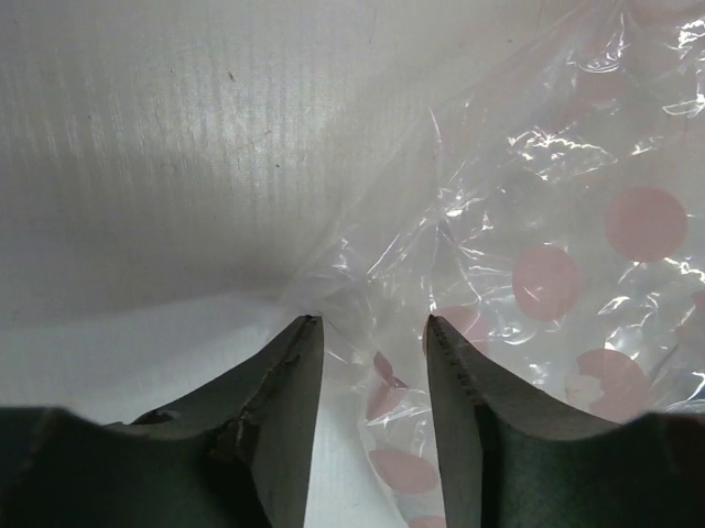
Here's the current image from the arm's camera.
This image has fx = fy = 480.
the bag at (566, 132) distance to camera = 16.3 centimetres.
the spot at pixel (308, 336) depth value = 12.6 centimetres.
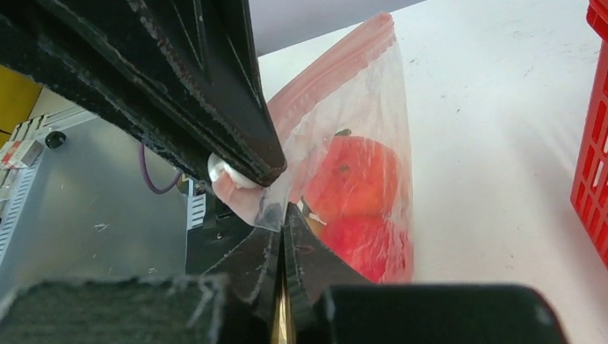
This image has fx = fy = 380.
the spot at pixel (206, 9) distance to camera = 11.2 centimetres.
the spot at pixel (589, 137) depth value = 32.6 centimetres.
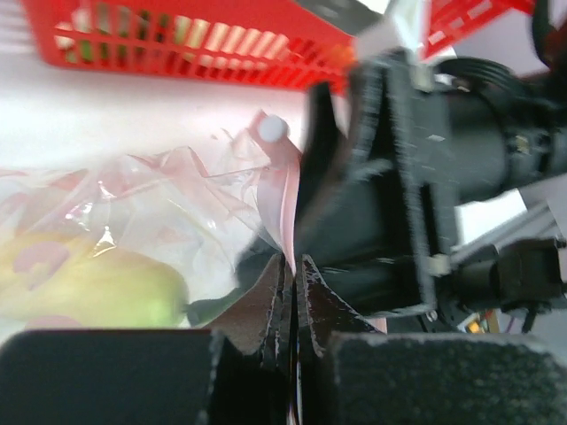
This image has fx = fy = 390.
the bag at (51, 204) distance to camera = 33.1 centimetres.
the spot at pixel (508, 281) depth value = 44.0 centimetres.
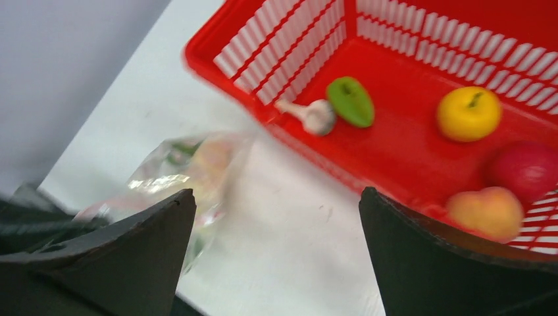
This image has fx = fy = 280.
the spot at pixel (545, 174) distance to camera = 33.5 centimetres.
the basket at (296, 46) depth value = 44.5 centimetres.
